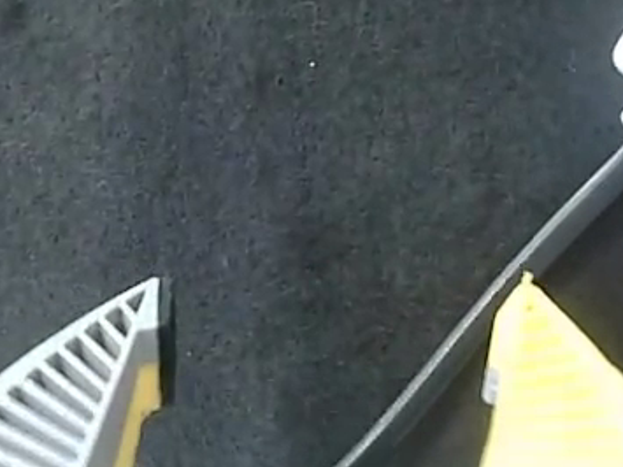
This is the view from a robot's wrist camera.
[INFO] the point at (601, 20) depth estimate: 5.6in.
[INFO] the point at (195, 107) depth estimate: 6.0in.
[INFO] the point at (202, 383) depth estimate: 5.9in.
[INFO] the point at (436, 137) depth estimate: 5.7in.
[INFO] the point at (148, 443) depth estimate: 5.9in.
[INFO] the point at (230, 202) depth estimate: 5.9in.
